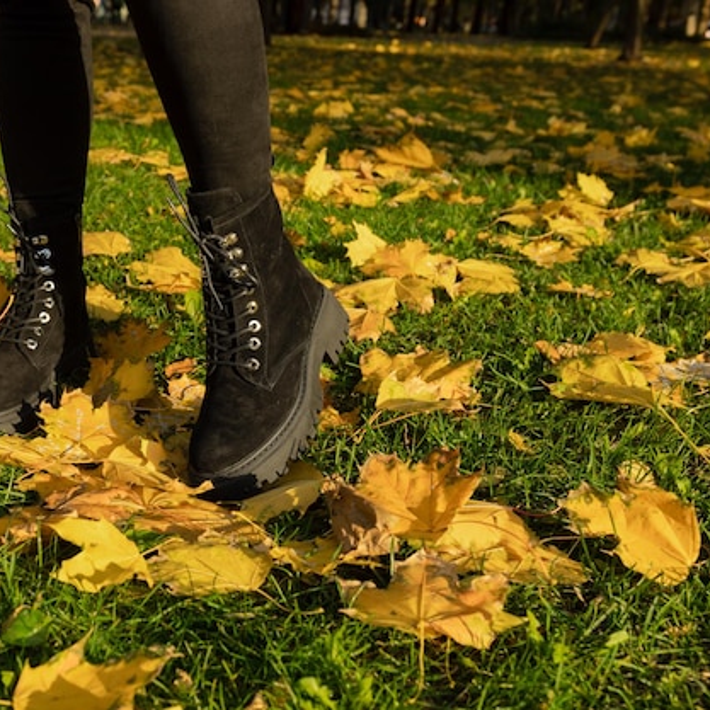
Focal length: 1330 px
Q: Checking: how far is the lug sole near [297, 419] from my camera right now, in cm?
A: Roughly 117.7 cm.
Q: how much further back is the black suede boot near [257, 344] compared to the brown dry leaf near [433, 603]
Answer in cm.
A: Roughly 22.5 cm.
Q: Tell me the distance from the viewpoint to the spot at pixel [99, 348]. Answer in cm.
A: Roughly 139.9 cm.
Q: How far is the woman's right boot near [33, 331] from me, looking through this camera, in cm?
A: Roughly 127.0 cm.
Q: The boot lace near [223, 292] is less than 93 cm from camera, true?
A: No.
